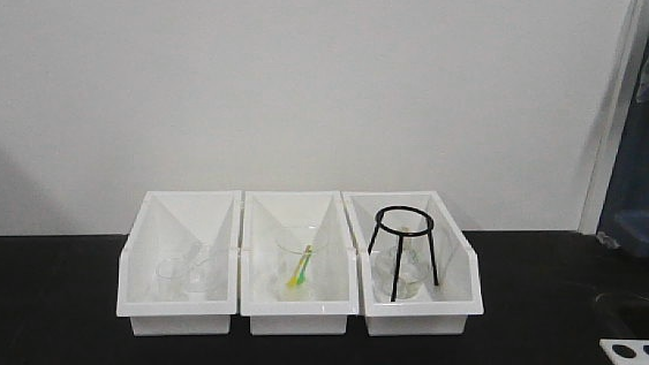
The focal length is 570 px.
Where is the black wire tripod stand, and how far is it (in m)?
(378, 218), 0.921 m
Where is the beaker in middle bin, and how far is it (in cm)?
(299, 250), 93.8 cm
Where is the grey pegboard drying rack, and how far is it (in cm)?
(625, 222), 96.4 cm
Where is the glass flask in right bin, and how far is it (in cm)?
(410, 281), 86.3 cm
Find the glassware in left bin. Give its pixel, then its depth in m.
(188, 278), 0.876 m
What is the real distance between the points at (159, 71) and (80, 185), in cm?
25.1
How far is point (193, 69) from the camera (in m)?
0.897
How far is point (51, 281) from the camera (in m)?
0.903
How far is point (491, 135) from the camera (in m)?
0.957
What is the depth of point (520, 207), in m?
1.016
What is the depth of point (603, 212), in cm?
98.6
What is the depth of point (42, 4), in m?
0.857
